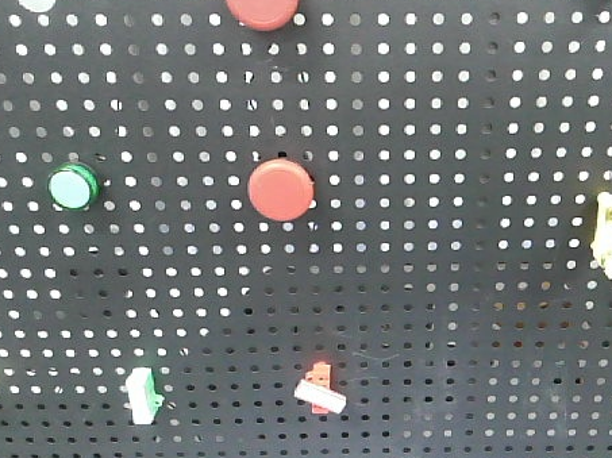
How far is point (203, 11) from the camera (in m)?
0.375
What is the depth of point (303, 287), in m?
0.453
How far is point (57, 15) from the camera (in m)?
0.373
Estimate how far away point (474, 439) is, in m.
0.514
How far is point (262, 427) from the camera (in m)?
0.504
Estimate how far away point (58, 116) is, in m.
0.398
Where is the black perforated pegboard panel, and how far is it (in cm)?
(257, 253), 43.9 cm
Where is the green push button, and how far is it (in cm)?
(72, 187), 40.5 cm
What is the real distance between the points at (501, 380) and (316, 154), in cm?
21.1
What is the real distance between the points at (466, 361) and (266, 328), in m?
0.145
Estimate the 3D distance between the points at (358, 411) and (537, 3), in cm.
30.3
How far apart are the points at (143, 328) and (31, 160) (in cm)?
13.0
